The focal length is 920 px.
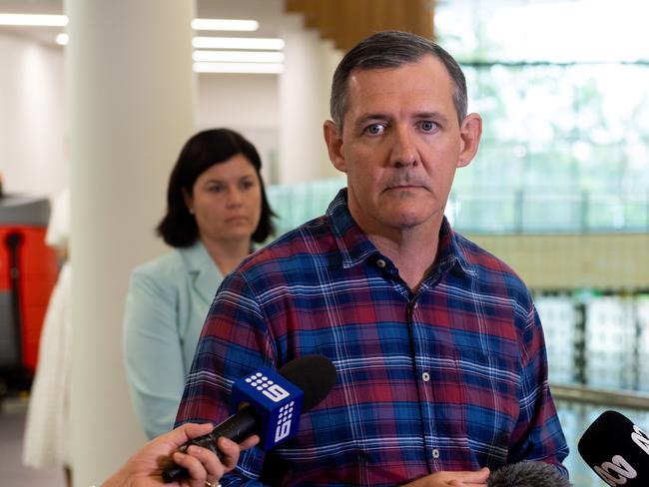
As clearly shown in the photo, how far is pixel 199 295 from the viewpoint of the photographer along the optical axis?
280 cm

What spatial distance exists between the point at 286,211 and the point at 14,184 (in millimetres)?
8879

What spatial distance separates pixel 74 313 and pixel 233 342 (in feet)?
8.80

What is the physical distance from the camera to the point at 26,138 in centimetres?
1388

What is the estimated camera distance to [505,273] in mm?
1815

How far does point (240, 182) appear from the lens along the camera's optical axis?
2977 mm

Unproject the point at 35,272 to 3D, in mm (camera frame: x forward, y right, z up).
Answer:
(8195, -2579, -263)

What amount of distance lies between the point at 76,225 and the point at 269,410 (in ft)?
10.1

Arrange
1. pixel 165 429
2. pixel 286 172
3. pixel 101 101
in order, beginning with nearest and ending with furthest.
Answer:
pixel 165 429
pixel 101 101
pixel 286 172

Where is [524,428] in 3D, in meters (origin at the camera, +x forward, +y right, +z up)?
(1.76, 0.38, -0.36)

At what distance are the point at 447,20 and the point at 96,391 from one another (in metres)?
12.1

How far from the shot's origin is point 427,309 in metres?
1.68

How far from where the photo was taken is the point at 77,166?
12.9 feet

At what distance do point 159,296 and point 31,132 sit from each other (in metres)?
12.1

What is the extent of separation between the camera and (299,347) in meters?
1.56

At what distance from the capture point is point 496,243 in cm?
1173

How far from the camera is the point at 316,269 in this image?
1.65m

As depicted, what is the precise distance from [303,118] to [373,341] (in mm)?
10611

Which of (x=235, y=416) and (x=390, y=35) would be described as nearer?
(x=235, y=416)

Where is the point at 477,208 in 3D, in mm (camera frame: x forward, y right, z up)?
(12641, 2109, 488)

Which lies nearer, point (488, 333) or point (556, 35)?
point (488, 333)

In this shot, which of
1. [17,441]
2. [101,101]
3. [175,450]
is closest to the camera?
[175,450]

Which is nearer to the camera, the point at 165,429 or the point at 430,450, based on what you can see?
the point at 430,450
